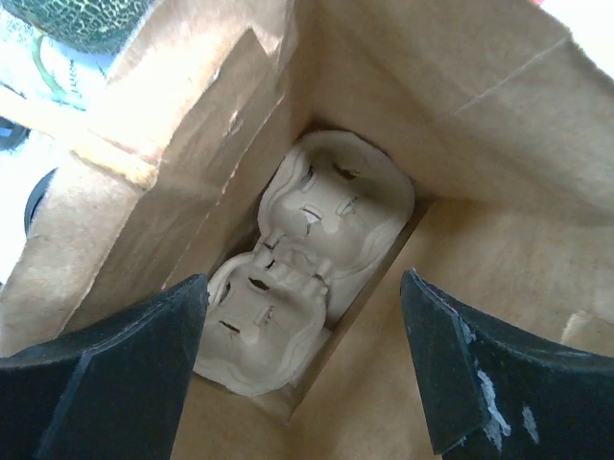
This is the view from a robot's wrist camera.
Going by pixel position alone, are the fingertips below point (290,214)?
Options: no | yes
yes

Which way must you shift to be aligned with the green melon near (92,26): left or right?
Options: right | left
left

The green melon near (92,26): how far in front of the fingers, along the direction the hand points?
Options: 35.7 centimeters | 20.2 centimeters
20.2 centimeters

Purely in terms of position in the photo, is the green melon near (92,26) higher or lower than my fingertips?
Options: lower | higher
higher

